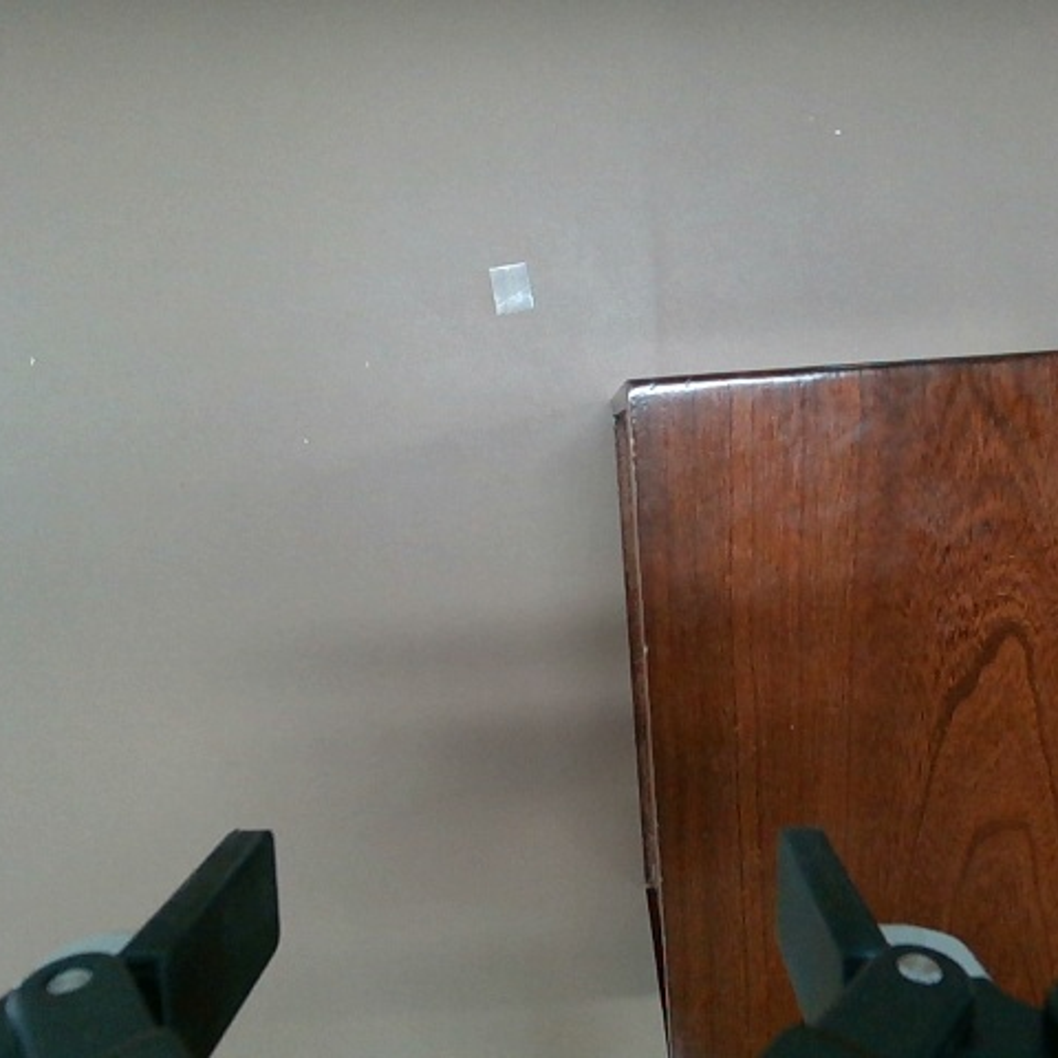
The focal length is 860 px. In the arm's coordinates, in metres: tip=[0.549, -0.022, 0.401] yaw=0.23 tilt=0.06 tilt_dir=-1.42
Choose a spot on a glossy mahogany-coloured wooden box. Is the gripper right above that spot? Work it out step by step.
Glossy mahogany-coloured wooden box: at (933, 585)
Where the gripper would land: (571, 544)
Error right in the image ≈ 0.158 m
Error up in the image ≈ 0.011 m (measured in the arm's xy plane; from this camera angle, the point appears below the landing spot)
Image right, in the arm's axes = (cos(yaw), sin(yaw)) = (cos(0.23), sin(0.23)) = (0.974, 0.228)
Image up, in the arm's axes = (-sin(yaw), cos(yaw)) = (-0.228, 0.974)
Move = error right × image right + error up × image up = 0.158 × (0.974, 0.228) + 0.011 × (-0.228, 0.974) = (0.151, 0.047) m
Target = tip + move = (0.549, -0.022) + (0.151, 0.047) = (0.700, 0.025) m
Distance to move = √(0.151² + 0.047²) = 0.158 m
Lined up (within 0.02 m)? 0.158 ≥ 0.02, so no
